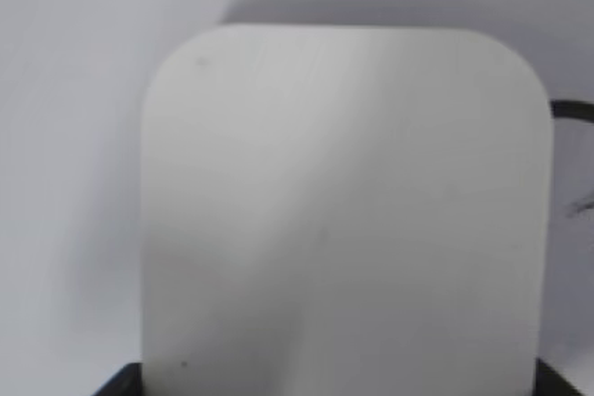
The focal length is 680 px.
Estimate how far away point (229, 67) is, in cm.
10.4
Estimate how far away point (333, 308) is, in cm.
10.7
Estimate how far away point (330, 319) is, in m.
0.107
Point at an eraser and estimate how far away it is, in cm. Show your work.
Location: (342, 205)
Edge pixels: (143, 321), (539, 321)
Span in pixels = 539 - 143 = 396 px
Physical span ≈ 6.3 cm
Distance from the camera = focal length · physical span / span in pixels = 680 · 6.3 / 396 = 10.8 cm
